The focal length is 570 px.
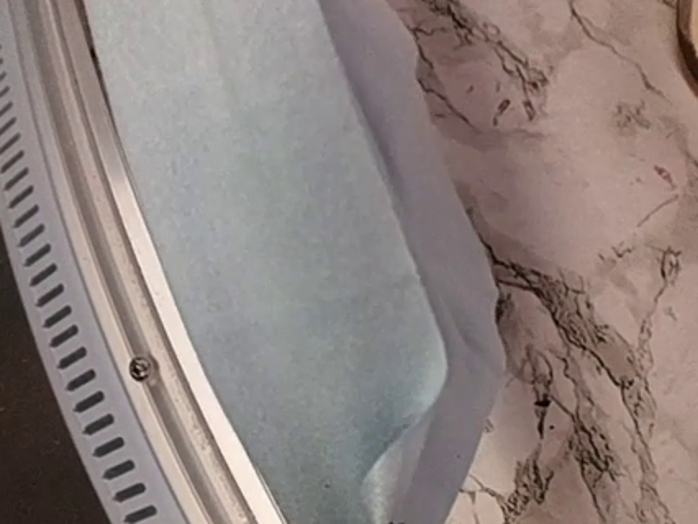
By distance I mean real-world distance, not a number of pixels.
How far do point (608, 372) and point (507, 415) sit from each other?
4.2 centimetres

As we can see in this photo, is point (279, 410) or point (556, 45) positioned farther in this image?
point (556, 45)

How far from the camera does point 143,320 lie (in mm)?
227

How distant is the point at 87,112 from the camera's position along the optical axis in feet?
0.81

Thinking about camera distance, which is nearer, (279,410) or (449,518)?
(279,410)

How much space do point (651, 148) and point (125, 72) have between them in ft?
0.64

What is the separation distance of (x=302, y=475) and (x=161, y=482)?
0.514ft

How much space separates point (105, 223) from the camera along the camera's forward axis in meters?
0.24

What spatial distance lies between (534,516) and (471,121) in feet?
0.51

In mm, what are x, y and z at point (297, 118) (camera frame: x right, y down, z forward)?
(-7, -19, 75)

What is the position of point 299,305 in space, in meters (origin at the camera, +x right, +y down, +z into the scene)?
(-0.007, 0.006, 0.082)

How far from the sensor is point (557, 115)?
8.17 inches

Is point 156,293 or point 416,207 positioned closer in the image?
point 416,207

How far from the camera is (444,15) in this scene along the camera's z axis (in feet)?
0.72

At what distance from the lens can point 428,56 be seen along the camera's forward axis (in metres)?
0.22

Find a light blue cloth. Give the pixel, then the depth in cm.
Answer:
[272,213], 7.9 cm

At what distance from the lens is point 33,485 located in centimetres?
22.9

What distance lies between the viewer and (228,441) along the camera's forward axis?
8.54 inches
